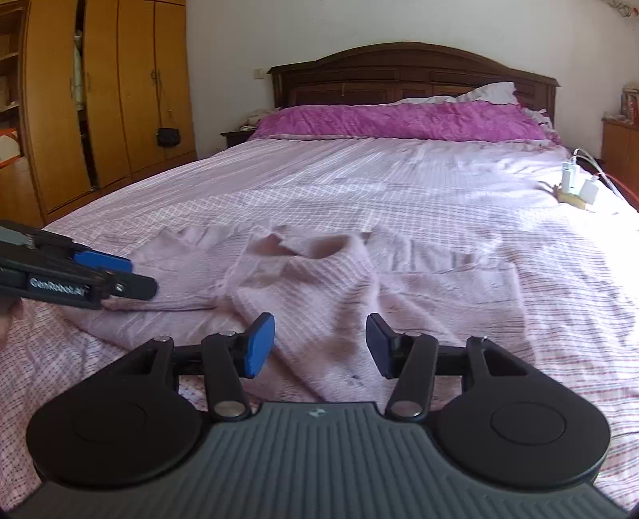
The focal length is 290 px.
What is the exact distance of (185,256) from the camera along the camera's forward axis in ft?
1.142

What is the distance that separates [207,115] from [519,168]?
252.6cm

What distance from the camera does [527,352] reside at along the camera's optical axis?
0.518ft

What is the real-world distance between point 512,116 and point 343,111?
1.008 m

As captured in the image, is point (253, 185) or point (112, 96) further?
point (112, 96)

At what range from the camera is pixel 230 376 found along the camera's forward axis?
0.231ft

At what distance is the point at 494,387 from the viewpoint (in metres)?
0.057

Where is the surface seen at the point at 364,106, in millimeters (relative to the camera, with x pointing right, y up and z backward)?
(238, 766, -1455)

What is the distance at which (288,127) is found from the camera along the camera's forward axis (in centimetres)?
150.9

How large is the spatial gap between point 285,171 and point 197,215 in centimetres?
35.8

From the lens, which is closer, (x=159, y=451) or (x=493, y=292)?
(x=159, y=451)

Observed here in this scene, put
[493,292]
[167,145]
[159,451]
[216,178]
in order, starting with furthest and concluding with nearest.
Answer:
[167,145]
[216,178]
[493,292]
[159,451]

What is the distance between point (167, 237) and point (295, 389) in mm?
319

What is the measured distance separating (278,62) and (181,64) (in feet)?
3.221

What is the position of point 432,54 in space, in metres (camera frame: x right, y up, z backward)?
(0.764, 1.324, -1.597)

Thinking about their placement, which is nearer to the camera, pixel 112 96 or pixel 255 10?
pixel 112 96

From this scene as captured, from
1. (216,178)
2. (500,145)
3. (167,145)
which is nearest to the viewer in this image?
(216,178)

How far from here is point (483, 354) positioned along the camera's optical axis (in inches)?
3.08

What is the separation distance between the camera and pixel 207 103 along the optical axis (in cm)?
235.3

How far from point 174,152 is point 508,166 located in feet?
8.262

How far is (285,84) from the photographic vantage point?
2.033 m

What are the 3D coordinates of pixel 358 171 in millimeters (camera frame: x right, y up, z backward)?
(96, 198, -731)

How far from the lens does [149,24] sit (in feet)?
5.364
